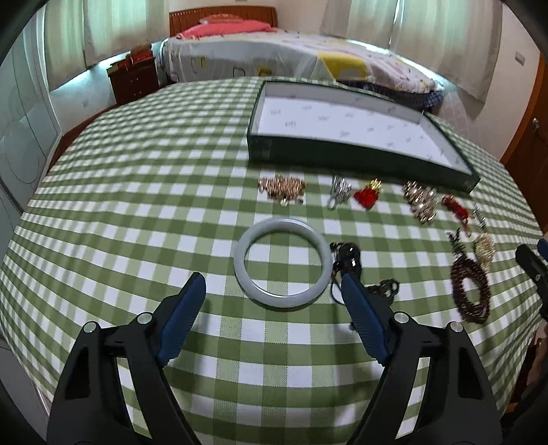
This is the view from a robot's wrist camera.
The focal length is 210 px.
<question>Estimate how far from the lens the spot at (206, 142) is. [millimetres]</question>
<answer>240</answer>
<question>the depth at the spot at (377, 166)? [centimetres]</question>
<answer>20.7</answer>
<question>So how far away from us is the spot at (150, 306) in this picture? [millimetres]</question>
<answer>123</answer>
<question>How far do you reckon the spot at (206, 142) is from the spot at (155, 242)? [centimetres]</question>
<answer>14.4</answer>
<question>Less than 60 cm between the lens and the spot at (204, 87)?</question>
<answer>Yep.</answer>
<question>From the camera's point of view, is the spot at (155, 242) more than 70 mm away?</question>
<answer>Yep.</answer>
